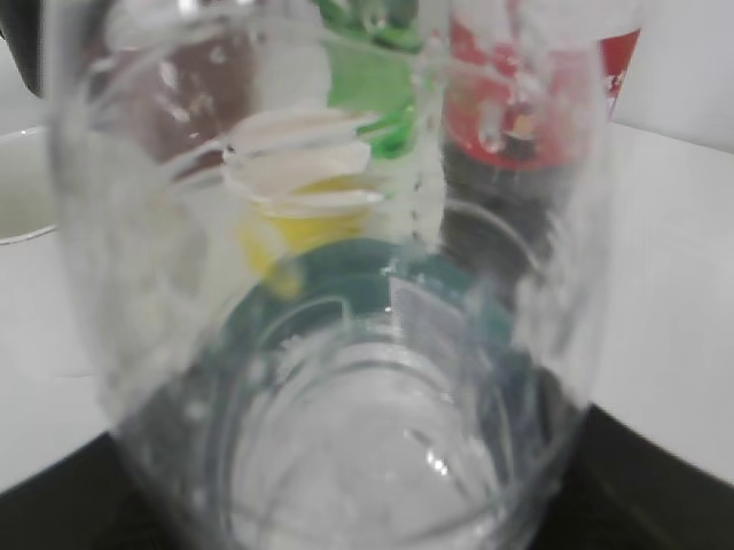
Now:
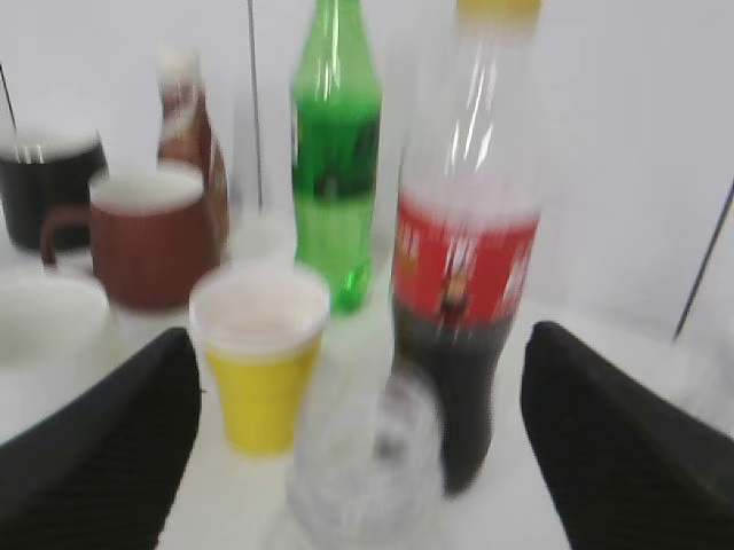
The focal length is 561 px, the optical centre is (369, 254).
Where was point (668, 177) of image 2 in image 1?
out of view
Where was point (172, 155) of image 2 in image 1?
out of view
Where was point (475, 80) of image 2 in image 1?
out of view
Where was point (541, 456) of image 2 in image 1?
on the gripper
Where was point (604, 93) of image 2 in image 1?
out of view
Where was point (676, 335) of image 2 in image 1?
out of view
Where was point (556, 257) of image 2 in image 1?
[638, 75]
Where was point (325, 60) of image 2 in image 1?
out of view
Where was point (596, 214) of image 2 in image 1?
[694, 19]
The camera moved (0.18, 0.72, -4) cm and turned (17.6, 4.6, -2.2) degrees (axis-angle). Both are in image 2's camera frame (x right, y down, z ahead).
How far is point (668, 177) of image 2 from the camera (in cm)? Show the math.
Same point in image 1: out of view, so can't triangulate
Estimated depth ≈ 42.6 cm
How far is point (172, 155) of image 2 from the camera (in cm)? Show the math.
Same point in image 1: out of view, so can't triangulate
Estimated depth ≈ 50.3 cm
